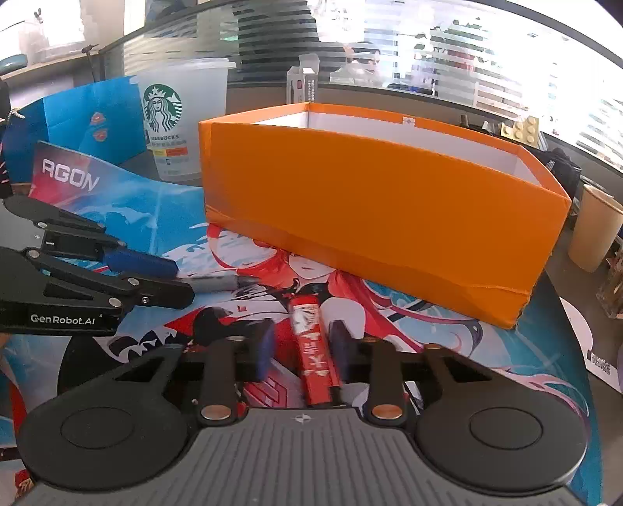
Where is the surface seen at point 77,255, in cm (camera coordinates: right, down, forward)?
(-15.1, -0.2, 15.5)

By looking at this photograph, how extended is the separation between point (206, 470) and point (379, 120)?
0.36 meters

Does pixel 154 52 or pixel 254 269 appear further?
pixel 154 52

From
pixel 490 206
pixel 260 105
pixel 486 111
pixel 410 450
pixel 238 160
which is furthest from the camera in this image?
pixel 260 105

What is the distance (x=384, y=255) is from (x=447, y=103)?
1.227ft

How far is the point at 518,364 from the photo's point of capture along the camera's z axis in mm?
142

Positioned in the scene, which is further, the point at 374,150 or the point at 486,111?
the point at 486,111

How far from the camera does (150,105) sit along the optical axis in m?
0.32

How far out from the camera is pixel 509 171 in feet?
0.83

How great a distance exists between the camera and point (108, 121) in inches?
17.65

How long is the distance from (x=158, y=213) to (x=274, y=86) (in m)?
0.36

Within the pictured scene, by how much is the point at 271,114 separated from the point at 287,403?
0.962ft

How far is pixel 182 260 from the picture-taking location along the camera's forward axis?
0.761ft

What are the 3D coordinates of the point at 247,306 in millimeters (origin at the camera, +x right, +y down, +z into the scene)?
(-35, 32, 192)

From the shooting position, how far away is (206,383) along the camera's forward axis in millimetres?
67

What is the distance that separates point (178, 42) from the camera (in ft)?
1.71

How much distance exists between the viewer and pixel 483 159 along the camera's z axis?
267 mm

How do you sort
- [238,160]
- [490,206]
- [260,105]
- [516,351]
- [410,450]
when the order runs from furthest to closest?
1. [260,105]
2. [238,160]
3. [516,351]
4. [490,206]
5. [410,450]

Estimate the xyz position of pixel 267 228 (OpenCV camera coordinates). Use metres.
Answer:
(-0.026, -0.024, 0.233)

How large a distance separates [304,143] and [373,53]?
1.232ft

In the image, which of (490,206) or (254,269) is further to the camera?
(254,269)

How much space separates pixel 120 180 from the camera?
38.2 cm

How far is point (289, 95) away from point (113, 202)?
1.128 feet
